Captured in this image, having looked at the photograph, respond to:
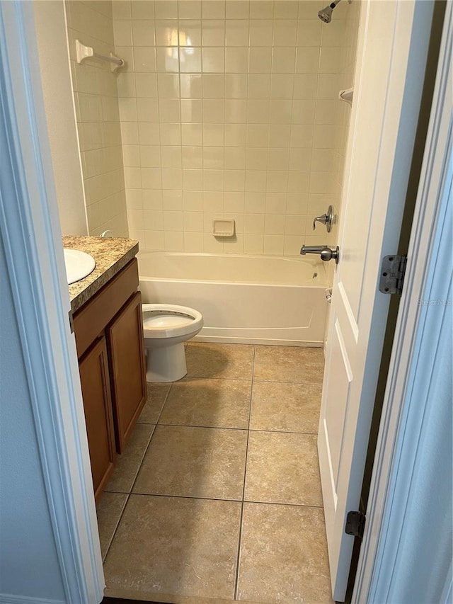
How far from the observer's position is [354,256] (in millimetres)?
1309

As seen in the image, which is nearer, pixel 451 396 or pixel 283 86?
pixel 451 396

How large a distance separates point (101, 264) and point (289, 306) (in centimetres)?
157

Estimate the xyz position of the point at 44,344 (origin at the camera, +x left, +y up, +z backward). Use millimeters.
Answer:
(401, -94, -1012)

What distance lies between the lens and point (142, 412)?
2340mm

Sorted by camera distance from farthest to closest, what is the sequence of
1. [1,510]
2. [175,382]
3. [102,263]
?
[175,382], [102,263], [1,510]

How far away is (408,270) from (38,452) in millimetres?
961

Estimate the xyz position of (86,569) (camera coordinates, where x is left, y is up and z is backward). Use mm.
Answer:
(394, -753, -1290)

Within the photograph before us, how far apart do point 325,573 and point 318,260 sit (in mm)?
2132

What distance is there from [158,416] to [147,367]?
39 centimetres

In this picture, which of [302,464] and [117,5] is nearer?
[302,464]

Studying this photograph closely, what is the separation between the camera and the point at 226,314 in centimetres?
305

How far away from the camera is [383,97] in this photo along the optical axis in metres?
1.05

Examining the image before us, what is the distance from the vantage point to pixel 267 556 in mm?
1552

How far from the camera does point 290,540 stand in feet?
5.28

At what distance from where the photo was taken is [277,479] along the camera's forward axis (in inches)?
74.7

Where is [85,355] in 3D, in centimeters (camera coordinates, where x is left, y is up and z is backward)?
(45, -17, -147)

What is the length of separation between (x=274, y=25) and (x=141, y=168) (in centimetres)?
129

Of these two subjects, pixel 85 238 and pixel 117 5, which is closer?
pixel 85 238

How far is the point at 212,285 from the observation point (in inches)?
117

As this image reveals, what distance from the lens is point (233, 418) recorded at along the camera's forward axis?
229 centimetres

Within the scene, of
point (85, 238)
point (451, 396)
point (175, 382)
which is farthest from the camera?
point (175, 382)

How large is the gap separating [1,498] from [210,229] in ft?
8.36
